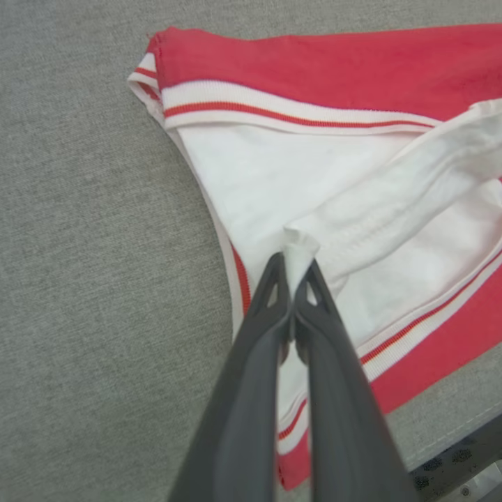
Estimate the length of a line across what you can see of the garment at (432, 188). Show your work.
Real size ≈ 19.1 cm
Edges: (426, 28), (441, 377)
Apparent size = √((441 - 426)² + (377 - 28)²) = 349 px
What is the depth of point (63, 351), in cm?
13.7
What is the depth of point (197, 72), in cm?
14.6
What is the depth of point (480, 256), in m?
0.165
